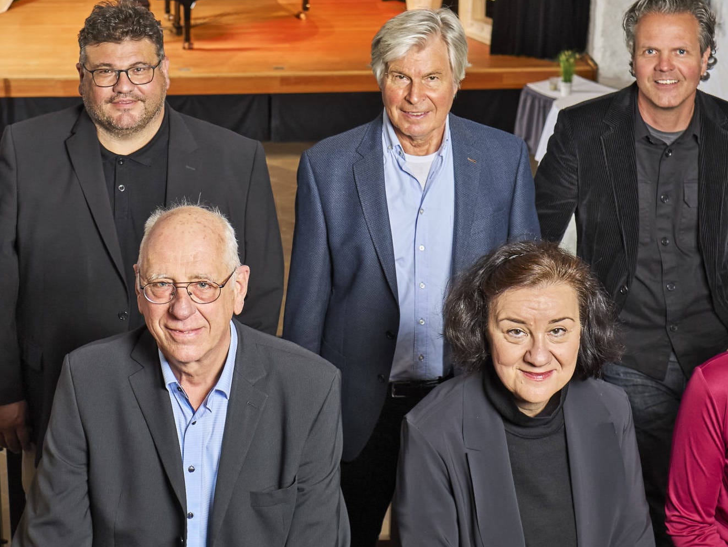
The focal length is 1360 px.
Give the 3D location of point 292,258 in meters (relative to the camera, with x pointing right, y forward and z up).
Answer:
(-0.15, 2.83, 0.03)

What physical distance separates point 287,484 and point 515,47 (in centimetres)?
893

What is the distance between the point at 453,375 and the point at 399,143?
546 millimetres

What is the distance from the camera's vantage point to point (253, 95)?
34.1 ft

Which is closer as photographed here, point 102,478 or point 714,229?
point 102,478

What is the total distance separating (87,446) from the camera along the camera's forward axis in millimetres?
2228

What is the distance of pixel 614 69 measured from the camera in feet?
33.6

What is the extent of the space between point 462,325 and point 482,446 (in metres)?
0.21

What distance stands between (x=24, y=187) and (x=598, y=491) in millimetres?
1264

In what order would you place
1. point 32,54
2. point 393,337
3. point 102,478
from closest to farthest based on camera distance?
point 102,478, point 393,337, point 32,54

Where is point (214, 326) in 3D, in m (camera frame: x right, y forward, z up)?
(-0.24, 2.17, -0.08)

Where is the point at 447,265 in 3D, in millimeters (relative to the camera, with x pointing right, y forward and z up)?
(170, 2785, 16)

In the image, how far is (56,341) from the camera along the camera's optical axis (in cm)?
276

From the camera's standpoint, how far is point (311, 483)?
230 cm

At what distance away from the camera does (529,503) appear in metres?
2.31

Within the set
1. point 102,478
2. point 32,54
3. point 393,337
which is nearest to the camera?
point 102,478

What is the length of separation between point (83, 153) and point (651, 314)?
1253 millimetres

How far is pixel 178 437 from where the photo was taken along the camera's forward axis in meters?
2.23

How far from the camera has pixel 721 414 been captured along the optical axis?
2.49 metres

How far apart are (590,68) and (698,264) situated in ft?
25.3

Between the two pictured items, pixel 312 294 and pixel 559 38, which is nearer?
pixel 312 294

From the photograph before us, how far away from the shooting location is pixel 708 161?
2.96 m

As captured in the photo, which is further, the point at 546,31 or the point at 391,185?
the point at 546,31
